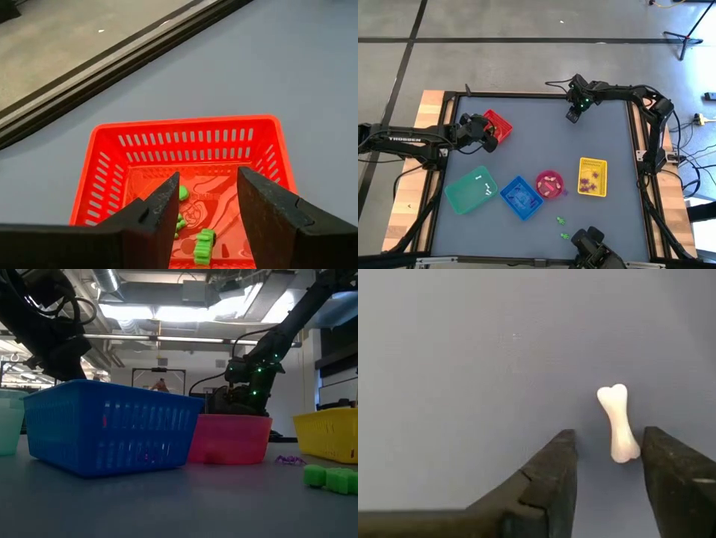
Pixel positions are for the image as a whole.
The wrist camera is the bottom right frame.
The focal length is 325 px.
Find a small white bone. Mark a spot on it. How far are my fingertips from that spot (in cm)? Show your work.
Where the fingertips would meet: pixel (606, 448), depth ≈ 10.9 cm
Small white bone: pixel (619, 422), depth ≈ 10.4 cm
Forward = object depth − fingertip depth = 10.4 − 10.9 = -0.5 cm
Right of the fingertips ≈ 0.4 cm
Down from the fingertips ≈ -0.9 cm
Distance = √(forward² + right² + down²) = √((-0.5)² + 0.4² + (-0.9)²) = 1.1 cm
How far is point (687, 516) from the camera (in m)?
0.071
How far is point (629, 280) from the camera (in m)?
0.103
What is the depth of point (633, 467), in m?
0.106
